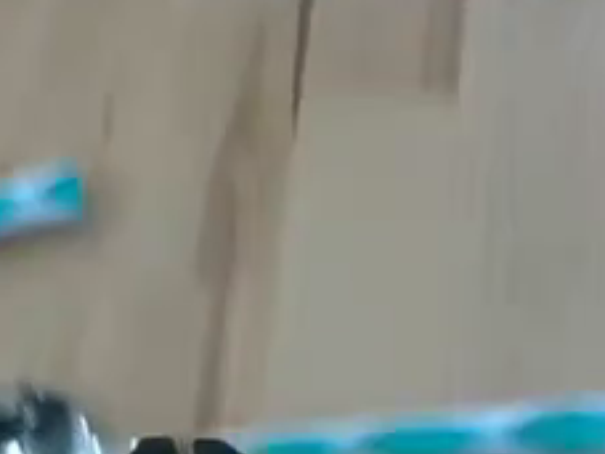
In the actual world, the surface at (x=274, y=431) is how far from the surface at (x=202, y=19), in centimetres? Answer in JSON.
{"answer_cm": 13.0}

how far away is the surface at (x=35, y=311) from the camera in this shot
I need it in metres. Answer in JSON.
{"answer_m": 0.235}

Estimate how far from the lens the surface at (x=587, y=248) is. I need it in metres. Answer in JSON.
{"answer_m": 0.246}

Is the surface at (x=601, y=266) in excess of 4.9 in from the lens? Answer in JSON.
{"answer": true}

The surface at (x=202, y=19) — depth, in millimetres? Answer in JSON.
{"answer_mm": 274}

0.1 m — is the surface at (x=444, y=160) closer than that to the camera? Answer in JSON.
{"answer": false}

